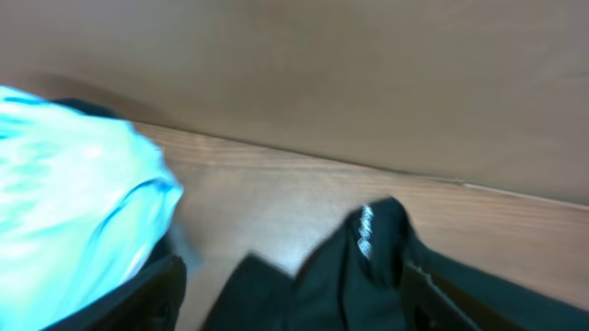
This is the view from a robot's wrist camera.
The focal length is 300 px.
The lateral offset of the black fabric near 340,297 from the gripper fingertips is 6.0 centimeters to the right.
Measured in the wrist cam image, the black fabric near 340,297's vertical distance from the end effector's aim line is 26.0 centimeters down.
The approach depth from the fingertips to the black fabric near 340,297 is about 20.9 centimeters.
